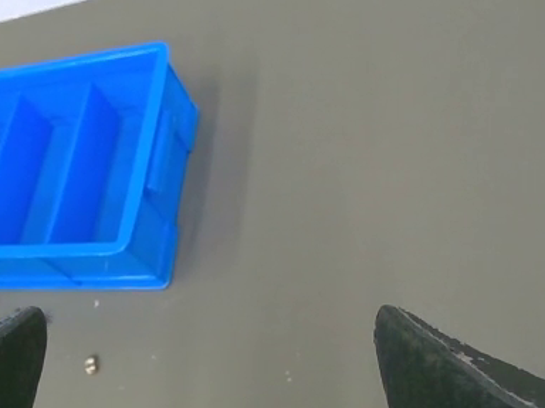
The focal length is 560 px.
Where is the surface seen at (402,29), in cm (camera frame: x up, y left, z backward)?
(15.8, -11.7, -52.8)

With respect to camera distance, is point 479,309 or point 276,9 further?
point 276,9

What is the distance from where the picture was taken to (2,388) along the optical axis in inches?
4.44

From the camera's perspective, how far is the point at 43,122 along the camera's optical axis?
1.847ft

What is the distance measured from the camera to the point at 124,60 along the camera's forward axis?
1.610 ft

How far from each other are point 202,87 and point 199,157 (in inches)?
3.41

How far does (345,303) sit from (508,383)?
320 millimetres

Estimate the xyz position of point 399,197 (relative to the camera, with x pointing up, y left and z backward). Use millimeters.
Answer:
(4, -97, -442)

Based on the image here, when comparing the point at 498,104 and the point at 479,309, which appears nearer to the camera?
the point at 479,309

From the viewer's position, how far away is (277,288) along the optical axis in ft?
1.410

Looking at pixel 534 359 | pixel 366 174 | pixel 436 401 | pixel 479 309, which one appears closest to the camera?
pixel 436 401

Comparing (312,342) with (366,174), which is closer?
(312,342)

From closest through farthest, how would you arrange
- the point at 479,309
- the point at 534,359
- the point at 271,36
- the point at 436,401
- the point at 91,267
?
the point at 436,401, the point at 534,359, the point at 479,309, the point at 91,267, the point at 271,36

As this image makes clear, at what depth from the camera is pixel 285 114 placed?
0.513m

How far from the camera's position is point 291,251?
443mm

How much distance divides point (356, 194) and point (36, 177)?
321 mm

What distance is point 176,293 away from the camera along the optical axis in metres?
0.449

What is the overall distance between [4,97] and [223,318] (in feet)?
1.057

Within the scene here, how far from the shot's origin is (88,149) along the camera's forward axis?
19.73 inches

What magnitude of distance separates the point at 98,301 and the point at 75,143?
14.1cm

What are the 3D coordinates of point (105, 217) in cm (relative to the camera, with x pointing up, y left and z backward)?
(-1.3, 15.4, -50.3)

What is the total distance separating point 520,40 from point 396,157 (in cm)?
14.6

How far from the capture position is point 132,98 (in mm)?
531
